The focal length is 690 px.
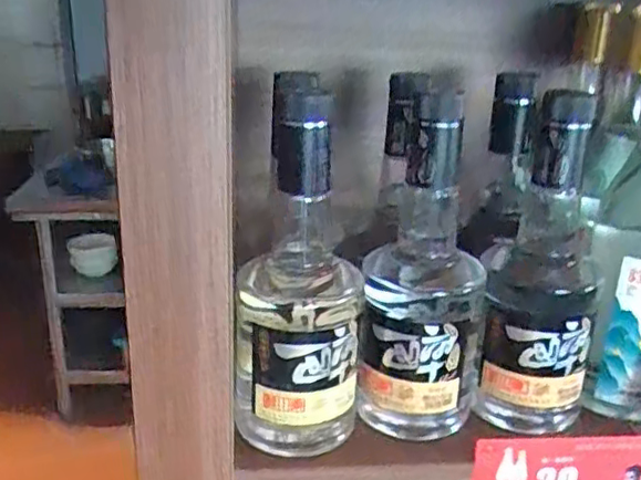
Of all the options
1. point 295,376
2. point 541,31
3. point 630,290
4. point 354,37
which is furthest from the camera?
point 541,31

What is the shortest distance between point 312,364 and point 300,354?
1.1cm

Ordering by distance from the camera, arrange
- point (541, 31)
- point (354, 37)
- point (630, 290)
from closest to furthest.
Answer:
1. point (630, 290)
2. point (354, 37)
3. point (541, 31)

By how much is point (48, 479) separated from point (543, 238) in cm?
191.4

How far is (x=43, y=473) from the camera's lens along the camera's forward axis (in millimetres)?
1996

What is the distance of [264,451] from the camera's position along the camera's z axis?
0.447 m

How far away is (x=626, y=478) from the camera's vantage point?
17.95 inches

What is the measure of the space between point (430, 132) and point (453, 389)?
0.167 meters

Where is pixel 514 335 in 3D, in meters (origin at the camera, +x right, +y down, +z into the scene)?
(0.128, 0.063, 0.456)

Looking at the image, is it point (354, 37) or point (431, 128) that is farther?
point (354, 37)

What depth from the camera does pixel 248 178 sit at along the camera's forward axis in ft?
1.915

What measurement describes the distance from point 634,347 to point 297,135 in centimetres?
27.6

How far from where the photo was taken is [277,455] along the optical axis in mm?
443

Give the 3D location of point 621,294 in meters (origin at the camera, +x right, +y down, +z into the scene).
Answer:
(0.201, 0.037, 0.463)

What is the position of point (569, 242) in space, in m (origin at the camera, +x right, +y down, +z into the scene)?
(0.163, 0.002, 0.454)

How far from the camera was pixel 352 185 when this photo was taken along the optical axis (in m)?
0.660

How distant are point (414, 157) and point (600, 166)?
19.6cm

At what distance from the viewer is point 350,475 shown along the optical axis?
0.437 metres

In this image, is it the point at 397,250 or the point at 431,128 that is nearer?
the point at 431,128

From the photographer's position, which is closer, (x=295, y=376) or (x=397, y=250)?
(x=295, y=376)

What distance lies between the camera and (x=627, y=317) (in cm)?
47.3

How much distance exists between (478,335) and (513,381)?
38mm

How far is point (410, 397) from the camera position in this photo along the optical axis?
446 mm
